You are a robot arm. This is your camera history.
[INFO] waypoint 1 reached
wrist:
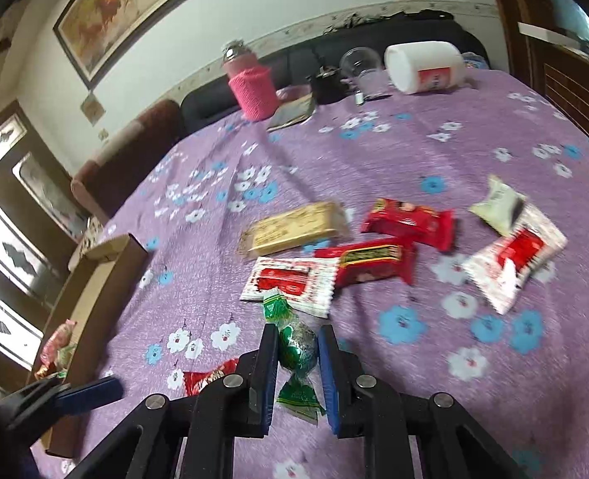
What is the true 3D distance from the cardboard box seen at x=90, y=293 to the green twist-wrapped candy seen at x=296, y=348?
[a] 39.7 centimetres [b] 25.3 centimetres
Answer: [a] 39.7 centimetres
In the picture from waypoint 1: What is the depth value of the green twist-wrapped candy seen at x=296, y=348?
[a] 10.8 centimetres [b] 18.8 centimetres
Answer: [a] 10.8 centimetres
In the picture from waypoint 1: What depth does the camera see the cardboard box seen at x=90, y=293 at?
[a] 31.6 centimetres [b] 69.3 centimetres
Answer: [a] 31.6 centimetres
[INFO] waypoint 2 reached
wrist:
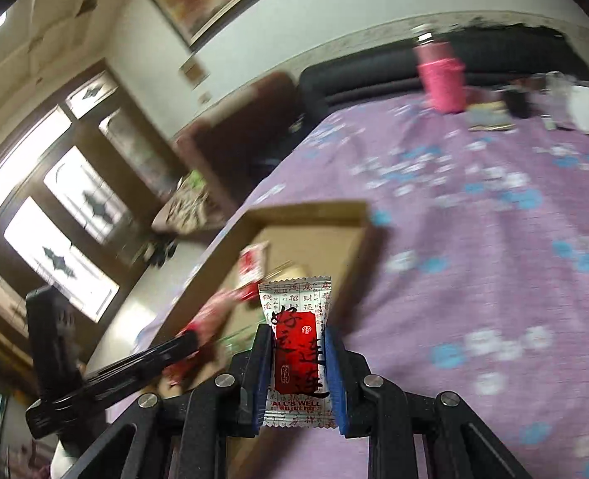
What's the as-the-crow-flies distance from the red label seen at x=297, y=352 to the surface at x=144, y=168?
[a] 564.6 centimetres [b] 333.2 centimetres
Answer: [b] 333.2 centimetres
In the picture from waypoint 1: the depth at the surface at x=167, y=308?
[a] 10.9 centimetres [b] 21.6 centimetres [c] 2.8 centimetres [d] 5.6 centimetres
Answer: [b] 21.6 centimetres
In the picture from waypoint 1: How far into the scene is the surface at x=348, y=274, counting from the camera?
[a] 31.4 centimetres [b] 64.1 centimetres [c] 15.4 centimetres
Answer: [c] 15.4 centimetres
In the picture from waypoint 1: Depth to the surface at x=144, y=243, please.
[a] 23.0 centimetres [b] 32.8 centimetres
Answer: [b] 32.8 centimetres
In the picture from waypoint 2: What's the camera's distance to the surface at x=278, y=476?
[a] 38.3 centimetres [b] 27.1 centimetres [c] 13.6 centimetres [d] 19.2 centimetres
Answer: [c] 13.6 centimetres
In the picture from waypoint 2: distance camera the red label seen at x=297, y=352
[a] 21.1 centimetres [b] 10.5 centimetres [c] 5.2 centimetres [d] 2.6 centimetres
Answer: [b] 10.5 centimetres
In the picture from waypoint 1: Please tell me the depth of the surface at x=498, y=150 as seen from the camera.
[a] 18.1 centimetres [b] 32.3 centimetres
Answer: [a] 18.1 centimetres
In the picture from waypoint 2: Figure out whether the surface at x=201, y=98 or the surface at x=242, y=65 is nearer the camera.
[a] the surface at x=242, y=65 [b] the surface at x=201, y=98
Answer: [a] the surface at x=242, y=65
